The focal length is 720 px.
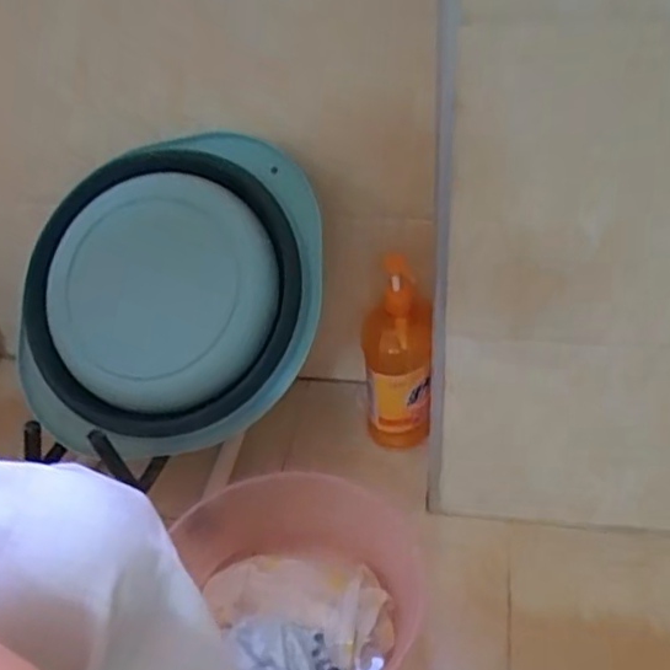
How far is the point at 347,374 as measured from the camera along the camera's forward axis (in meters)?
1.063

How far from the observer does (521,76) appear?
1.806 feet

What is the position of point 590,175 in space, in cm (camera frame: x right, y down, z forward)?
(21.4, -13.3, 59.8)

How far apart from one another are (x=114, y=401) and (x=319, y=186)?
34.8 cm

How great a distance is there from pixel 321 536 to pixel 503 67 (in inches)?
22.53

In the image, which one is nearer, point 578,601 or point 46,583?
point 46,583

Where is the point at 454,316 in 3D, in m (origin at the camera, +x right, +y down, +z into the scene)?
(0.119, -0.018, 0.714)

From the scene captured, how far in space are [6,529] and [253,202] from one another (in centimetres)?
52.0

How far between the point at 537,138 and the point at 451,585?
0.509 m

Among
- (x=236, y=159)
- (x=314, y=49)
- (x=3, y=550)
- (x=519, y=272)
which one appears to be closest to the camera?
(x=3, y=550)

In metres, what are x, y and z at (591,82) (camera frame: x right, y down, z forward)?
(0.196, -0.192, 0.547)

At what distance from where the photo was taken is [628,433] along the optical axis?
0.744m

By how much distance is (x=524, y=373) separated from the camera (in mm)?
730

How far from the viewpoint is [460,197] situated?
64.0cm

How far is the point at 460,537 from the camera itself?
2.811ft

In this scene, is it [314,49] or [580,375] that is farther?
[314,49]

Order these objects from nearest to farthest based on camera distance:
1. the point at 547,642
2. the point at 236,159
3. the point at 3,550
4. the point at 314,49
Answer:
the point at 3,550 < the point at 547,642 < the point at 236,159 < the point at 314,49

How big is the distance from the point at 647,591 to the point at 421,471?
0.287 m

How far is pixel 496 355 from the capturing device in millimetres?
724

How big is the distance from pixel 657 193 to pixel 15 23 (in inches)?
28.68

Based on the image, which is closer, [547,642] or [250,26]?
[547,642]

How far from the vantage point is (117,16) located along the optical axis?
84.1cm

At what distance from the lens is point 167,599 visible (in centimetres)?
41.2
